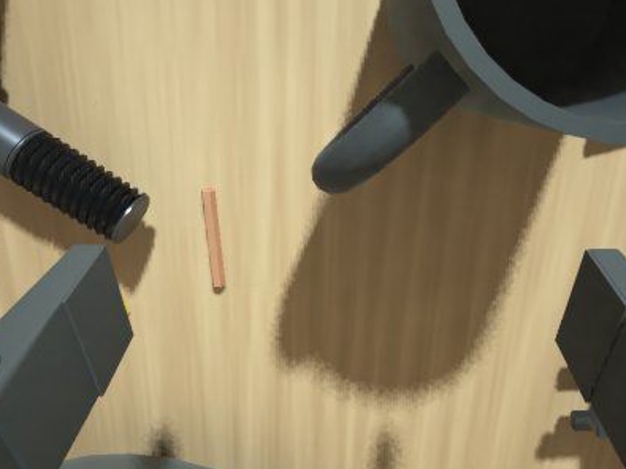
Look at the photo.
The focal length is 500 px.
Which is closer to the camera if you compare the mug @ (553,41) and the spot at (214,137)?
The mug @ (553,41).

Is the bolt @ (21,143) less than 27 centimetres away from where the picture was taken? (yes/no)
Yes.

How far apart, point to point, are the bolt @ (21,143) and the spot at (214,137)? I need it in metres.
Around 0.058 metres.

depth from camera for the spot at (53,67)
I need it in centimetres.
Around 17.5 centimetres.

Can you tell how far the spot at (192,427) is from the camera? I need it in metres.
Around 0.211 metres.

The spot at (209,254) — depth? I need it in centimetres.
Around 18.3 centimetres.

